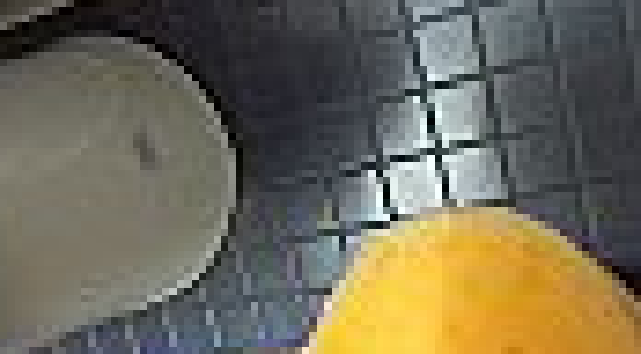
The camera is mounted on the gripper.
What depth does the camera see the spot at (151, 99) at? 21.4 inches
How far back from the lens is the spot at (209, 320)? 25.0 inches
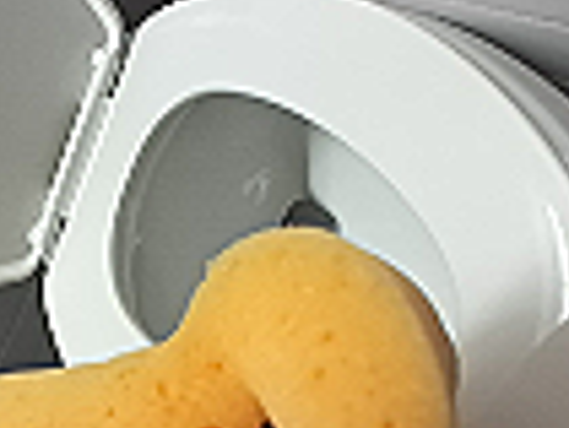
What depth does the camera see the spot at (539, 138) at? 8.3 inches
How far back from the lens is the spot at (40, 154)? 17.3 inches
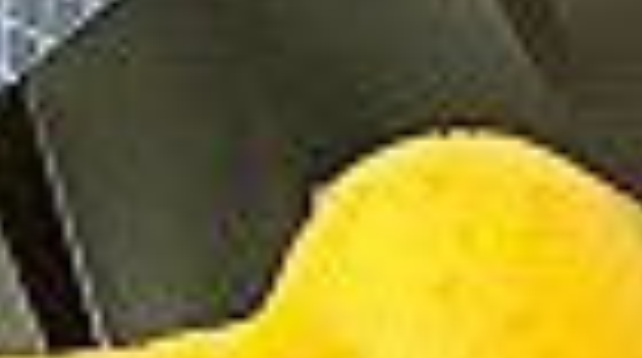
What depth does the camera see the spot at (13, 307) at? 18.3 inches
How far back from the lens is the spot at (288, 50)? 13.1 inches
